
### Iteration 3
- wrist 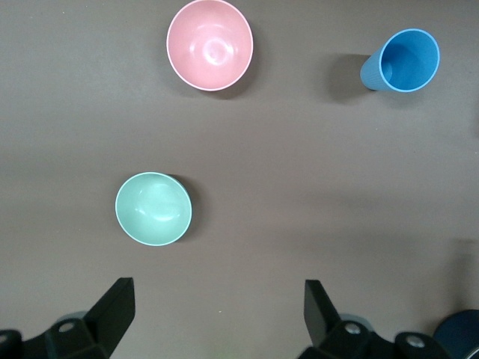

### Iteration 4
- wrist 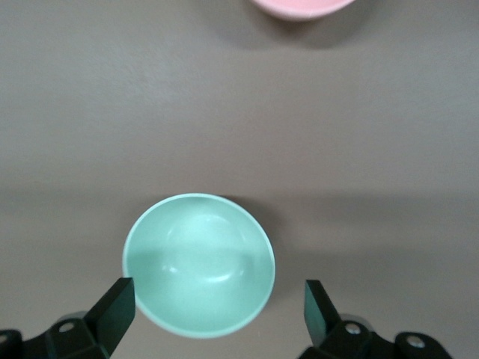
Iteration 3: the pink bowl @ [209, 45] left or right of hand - left
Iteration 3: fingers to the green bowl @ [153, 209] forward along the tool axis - 39.2 cm
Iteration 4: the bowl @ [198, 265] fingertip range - 15.0 cm
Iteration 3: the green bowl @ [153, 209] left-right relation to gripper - left
